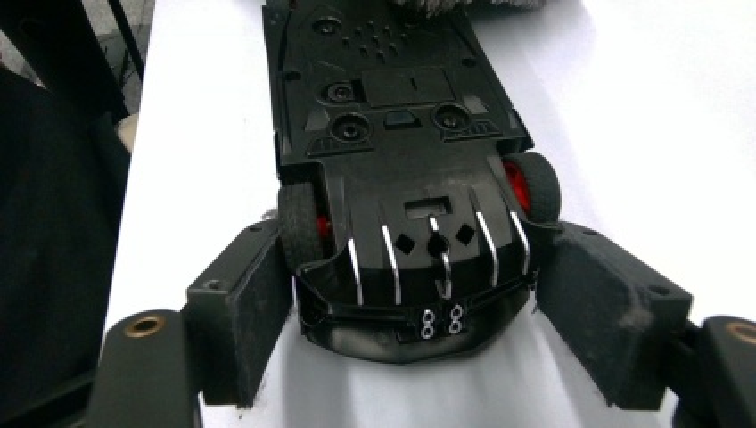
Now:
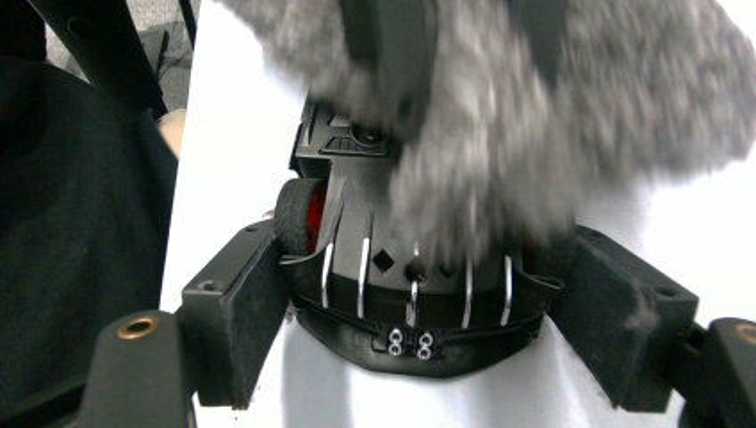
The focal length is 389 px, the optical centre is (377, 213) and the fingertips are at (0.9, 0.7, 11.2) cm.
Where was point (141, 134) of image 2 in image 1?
[98, 138]
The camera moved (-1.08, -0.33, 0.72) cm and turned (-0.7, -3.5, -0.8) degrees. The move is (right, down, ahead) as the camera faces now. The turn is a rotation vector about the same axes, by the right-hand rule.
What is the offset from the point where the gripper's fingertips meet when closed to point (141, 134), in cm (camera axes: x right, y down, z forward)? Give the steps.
In image 1: (98, 138)
Lens distortion: small
Without the rotation = (98, 138) rotated by (0.7, 3.5, 0.8) degrees = (133, 133)
Parallax in x = 133 - 141 = -8 px, too small to triangulate
Depth by eye: about 26.6 cm
Right of the camera: about -16.3 cm
Down from the camera: about -5.5 cm
From the fingertips = (right, down, depth) - fingertips = (-16.3, -5.5, 26.6) - (0.9, 0.7, 11.2) = (-17.2, -6.2, 15.4) cm
Would the fingertips close on that exact spot? no
